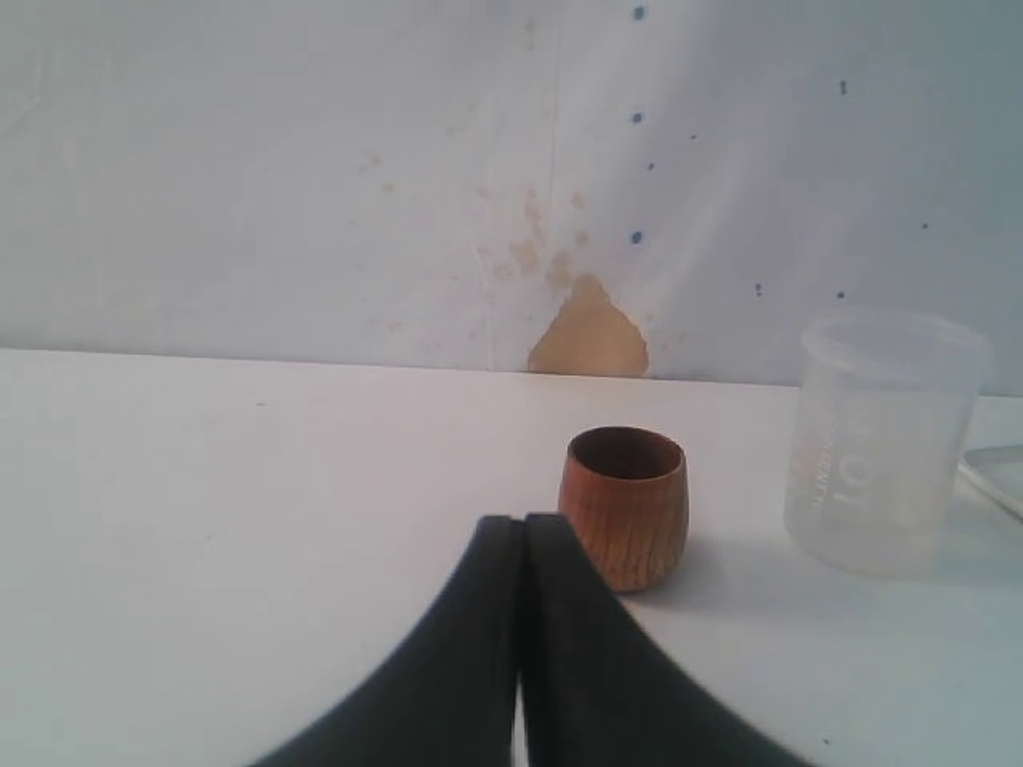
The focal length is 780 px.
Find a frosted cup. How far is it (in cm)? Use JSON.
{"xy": [892, 379], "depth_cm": 44.0}
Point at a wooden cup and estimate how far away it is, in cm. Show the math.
Location: (624, 496)
Edge pixels: (623, 427), (623, 592)
Apparent size = 592 - 427 = 165 px
True size ≈ 9.6 cm
Depth = focal length · true size / apparent size = 780 · 9.6 / 165 = 45.4 cm
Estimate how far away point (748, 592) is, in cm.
46.2
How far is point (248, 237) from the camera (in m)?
0.725
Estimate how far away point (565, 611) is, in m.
0.086
